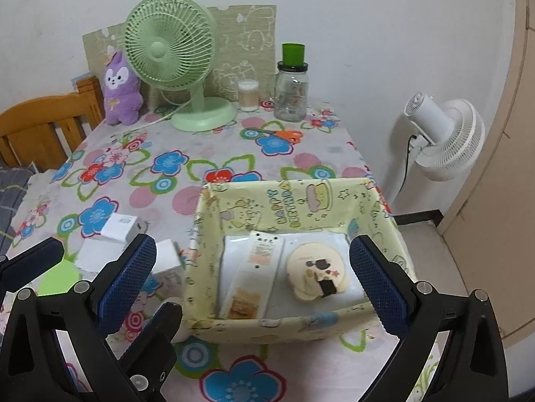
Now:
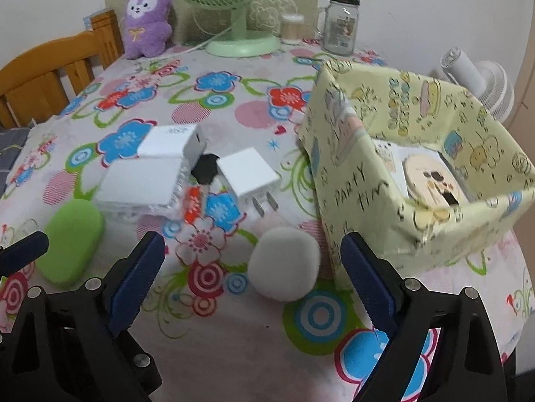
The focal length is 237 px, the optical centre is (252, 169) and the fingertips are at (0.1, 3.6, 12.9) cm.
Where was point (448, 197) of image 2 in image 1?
[326, 284]
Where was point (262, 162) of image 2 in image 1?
[173, 252]
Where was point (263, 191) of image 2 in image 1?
[171, 272]
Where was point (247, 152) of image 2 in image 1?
[166, 242]
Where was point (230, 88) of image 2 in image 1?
[176, 172]
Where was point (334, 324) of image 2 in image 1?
[203, 361]
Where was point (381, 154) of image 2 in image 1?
[262, 249]
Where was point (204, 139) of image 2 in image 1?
[145, 224]
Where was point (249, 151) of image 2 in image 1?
[167, 242]
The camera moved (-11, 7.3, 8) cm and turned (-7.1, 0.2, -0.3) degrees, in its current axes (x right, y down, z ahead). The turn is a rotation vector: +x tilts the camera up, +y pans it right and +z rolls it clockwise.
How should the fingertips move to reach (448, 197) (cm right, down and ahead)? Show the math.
In image 1: (326, 284)
Lens distortion: too large to triangulate
Estimated depth: about 17.0 cm
Right of the camera: about 19.1 cm
Down from the camera: about 2.7 cm
From the fingertips = (right, down, depth) - fingertips = (19.1, 2.7, 17.0) - (0.1, 3.6, 12.9) = (19.0, -0.9, 4.1) cm
Would closing now pinch that exact spot? no
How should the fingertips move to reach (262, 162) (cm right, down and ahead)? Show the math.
In image 1: (173, 252)
Lens distortion: too large to triangulate
Estimated depth: about 19.9 cm
Right of the camera = (x - centre x) * depth / focal length = (262 - 252) * 19.9 / 237 = 0.8 cm
Down from the camera = (y - centre y) * depth / focal length = (162 - 169) * 19.9 / 237 = -0.6 cm
From the fingertips = (right, down, depth) - fingertips = (0.8, -0.6, 19.9) - (0.1, 3.6, 12.9) = (0.7, -4.2, 7.0) cm
Would closing now pinch that exact spot? no
